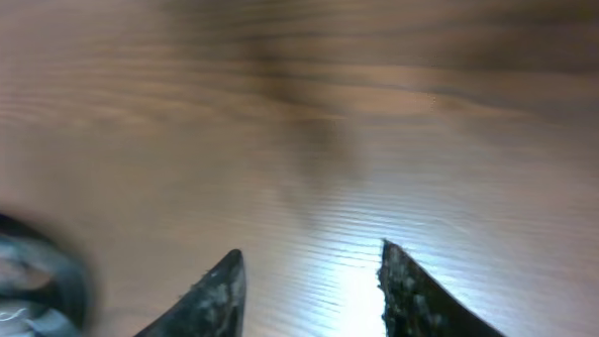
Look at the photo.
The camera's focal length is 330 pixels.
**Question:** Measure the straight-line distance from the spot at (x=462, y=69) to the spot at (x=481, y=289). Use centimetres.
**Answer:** Best guess: 12.7 cm.

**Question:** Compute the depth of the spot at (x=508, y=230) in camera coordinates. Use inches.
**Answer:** Roughly 7.0 in.

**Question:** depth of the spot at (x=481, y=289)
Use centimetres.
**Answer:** Its depth is about 18.7 cm.

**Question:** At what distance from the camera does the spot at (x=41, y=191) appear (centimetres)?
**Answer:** About 40.1 cm.

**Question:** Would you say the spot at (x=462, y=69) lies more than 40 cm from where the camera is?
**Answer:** no

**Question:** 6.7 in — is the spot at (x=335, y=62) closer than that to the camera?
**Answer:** no

